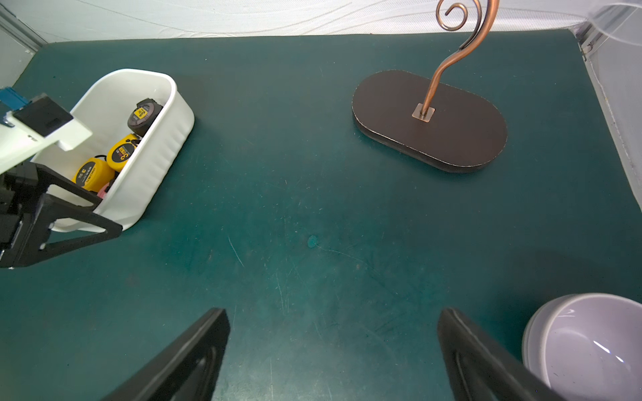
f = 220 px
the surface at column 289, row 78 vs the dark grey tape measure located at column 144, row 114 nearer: dark grey tape measure located at column 144, row 114
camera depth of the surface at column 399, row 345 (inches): 9.6
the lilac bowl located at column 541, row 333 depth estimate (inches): 7.2
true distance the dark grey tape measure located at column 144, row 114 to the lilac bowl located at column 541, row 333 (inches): 21.1
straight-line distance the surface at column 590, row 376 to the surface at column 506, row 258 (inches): 4.2
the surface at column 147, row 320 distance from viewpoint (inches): 11.2
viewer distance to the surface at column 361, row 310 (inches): 10.3
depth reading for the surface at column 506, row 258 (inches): 10.4
